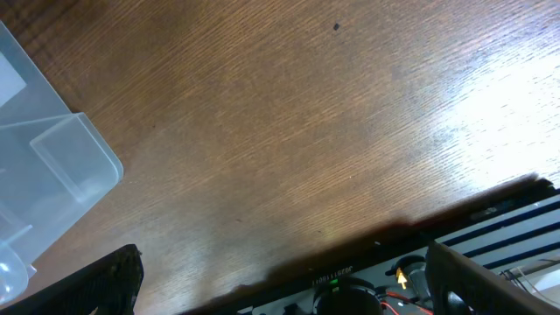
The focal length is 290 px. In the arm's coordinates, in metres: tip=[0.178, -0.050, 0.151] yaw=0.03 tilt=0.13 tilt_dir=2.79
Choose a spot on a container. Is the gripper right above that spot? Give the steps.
Container: at (61, 166)
Going straight down, the gripper lands at: (300, 127)
Gap right in the picture ≈ -0.245 m
Gap up in the picture ≈ -0.050 m
Picture right, in the arm's axes = (cos(yaw), sin(yaw)) = (cos(0.03), sin(0.03)) = (1.000, 0.030)
Picture up, in the arm's axes = (-sin(yaw), cos(yaw)) = (-0.030, 1.000)
Move = gap right × picture right + gap up × picture up = -0.245 × (1.000, 0.030) + (-0.050) × (-0.030, 1.000) = (-0.243, -0.057) m
Goal = tip + move = (0.178, -0.050) + (-0.243, -0.057) = (-0.065, -0.107) m
Distance to move = √((-0.243)² + (-0.057)²) = 0.250 m
Lined up (within 0.02 m)? 0.250 ≥ 0.02, so no
